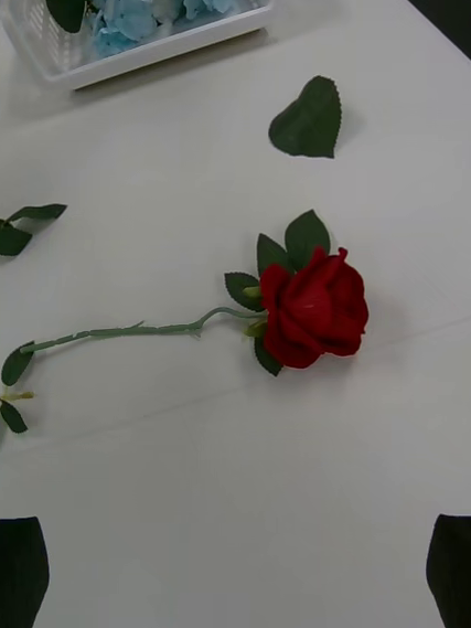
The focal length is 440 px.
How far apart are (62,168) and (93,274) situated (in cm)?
19.6

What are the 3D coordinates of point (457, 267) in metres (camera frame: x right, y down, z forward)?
(0.189, -0.040, 0.372)

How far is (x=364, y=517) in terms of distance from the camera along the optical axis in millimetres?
289

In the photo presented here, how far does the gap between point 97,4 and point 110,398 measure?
1.863 feet

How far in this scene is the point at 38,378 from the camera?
15.59 inches

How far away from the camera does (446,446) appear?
0.30 metres

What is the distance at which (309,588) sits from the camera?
0.27m

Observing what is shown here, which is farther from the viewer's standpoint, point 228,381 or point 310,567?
point 228,381

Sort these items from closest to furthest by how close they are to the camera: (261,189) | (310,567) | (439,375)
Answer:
(310,567)
(439,375)
(261,189)

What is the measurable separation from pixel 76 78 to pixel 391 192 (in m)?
0.46

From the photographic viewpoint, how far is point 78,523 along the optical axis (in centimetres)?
32.2

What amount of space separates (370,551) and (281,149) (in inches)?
15.71

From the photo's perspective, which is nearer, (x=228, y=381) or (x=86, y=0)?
(x=228, y=381)

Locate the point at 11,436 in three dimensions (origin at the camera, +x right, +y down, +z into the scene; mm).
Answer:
(-195, 107, 370)

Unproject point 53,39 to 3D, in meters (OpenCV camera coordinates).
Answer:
(-0.284, -0.429, 0.665)

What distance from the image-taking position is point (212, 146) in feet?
1.69

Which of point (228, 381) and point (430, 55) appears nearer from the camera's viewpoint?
point (228, 381)

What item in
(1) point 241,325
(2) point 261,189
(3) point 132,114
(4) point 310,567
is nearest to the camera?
(4) point 310,567

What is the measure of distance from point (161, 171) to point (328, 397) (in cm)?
33.2

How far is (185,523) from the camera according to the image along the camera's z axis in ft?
1.01

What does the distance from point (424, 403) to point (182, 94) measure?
1.630 ft

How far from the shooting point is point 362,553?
0.28m

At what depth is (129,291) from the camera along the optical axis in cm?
42.7
